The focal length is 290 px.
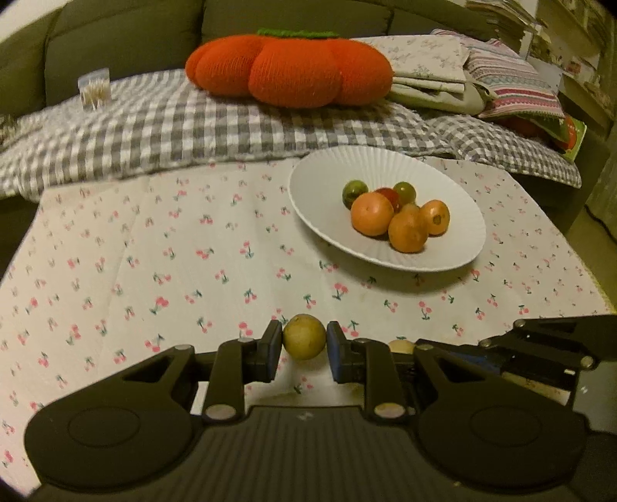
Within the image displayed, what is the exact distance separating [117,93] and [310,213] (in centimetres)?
61.5

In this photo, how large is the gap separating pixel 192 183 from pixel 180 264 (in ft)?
0.45

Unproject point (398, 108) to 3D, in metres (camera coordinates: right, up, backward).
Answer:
(0.183, 0.297, -0.486)

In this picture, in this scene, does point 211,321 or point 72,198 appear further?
point 72,198

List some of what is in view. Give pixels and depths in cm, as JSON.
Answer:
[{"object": "red knitted tomato-shaped cushion", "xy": [289, 69], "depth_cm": 31.7}, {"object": "cherry-print cloth", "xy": [154, 239], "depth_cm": 26.2}, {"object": "small round yellow-green fruit", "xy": [304, 337], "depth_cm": 14.5}, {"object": "grey checked blanket", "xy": [154, 128], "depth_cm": 32.9}]

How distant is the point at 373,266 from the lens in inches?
10.27

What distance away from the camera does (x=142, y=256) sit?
246mm

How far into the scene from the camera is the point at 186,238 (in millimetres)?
266

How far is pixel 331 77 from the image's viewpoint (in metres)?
0.34

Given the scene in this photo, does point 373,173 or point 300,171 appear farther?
point 373,173

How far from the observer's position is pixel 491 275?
26.4cm

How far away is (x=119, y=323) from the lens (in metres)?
0.20

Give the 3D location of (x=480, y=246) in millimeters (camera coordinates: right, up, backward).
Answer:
(165, 13, -235)

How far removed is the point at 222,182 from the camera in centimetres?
33.2

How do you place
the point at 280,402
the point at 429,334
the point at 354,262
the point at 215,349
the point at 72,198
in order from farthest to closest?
the point at 72,198 > the point at 354,262 > the point at 429,334 > the point at 215,349 > the point at 280,402

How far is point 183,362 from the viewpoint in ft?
0.28

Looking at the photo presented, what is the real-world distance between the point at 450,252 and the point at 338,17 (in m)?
0.82

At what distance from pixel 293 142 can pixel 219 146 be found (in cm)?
9.9
